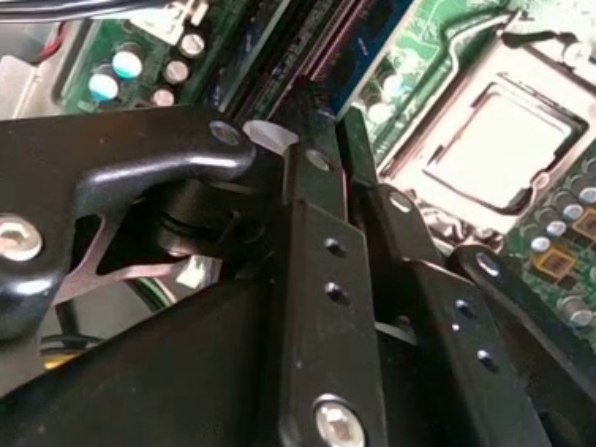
The Euclidean distance from the surface at column 150, row 112 to the surface at column 324, row 101 measures 5.9 centimeters.
From the viewpoint of this photo, the surface at column 209, row 2 is 15.0 centimeters away.
Of the surface at column 324, row 101 and the surface at column 236, row 202, nearest the camera position is the surface at column 236, row 202.
Measured from the camera, the surface at column 141, row 354 is 7.4 centimeters away.
